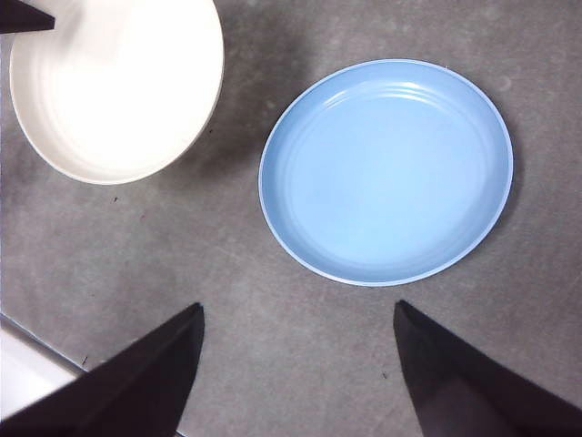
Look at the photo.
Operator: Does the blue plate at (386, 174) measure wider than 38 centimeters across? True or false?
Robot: false
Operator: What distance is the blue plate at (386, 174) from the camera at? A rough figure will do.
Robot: roughly 35 centimeters
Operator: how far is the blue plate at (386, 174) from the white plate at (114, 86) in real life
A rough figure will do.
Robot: roughly 25 centimeters
